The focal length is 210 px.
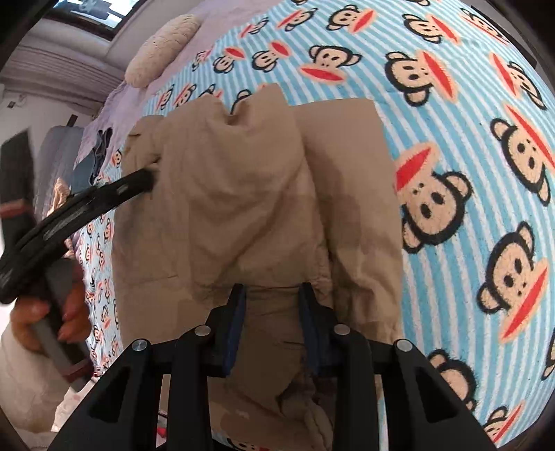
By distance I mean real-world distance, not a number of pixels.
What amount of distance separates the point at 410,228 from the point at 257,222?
0.115 meters

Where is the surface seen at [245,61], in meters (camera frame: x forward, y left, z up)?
(0.271, 0.043, 0.295)

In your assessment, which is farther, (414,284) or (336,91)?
(336,91)

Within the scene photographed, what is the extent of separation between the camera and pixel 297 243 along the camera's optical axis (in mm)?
129

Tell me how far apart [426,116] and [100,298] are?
0.866 metres

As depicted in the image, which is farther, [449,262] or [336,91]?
[336,91]

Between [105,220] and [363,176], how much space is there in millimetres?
731

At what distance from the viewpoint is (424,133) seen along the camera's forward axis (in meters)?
0.131

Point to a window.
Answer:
(93, 13)

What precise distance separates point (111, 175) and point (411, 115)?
2.542ft

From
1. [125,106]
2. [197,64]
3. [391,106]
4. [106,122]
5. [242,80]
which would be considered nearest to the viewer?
[391,106]

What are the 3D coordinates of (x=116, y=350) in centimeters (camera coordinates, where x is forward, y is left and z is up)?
(43.2, 45.2, -33.3)

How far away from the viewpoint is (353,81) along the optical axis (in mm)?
170

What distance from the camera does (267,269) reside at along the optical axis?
0.132 m

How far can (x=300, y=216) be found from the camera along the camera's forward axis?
0.130 metres

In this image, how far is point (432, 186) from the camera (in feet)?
0.423

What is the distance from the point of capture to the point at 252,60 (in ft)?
0.858

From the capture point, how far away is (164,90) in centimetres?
43.8
